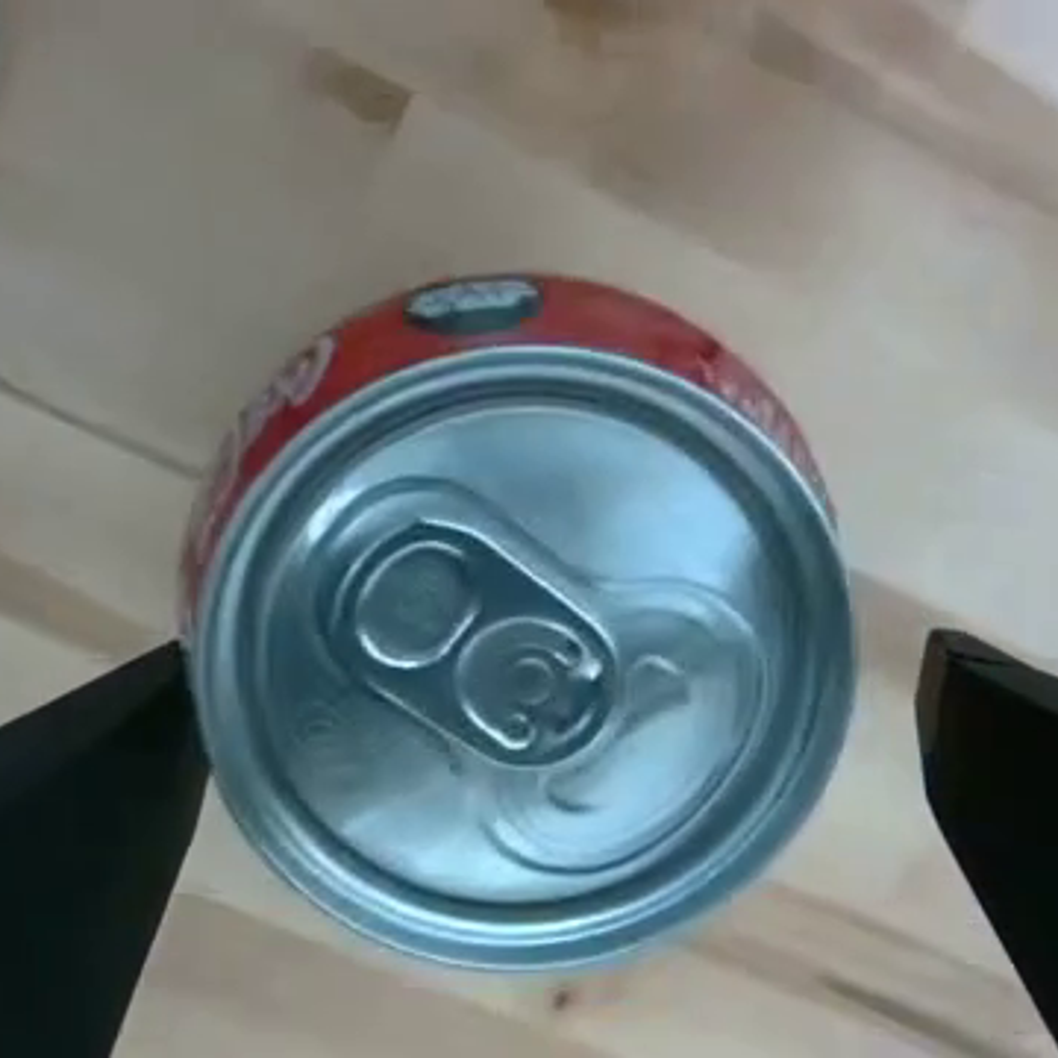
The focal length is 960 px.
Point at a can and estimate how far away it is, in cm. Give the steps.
Location: (518, 627)
Opposite edges: (196, 690), (837, 555)
Apparent size = √((837 - 196)² + (690 - 555)²) = 655 px
True size ≈ 6.6 cm
Depth = focal length · true size / apparent size = 960 · 6.6 / 655 = 9.7 cm
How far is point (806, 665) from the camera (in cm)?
9.8
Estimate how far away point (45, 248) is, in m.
0.19
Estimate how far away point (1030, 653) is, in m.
0.22
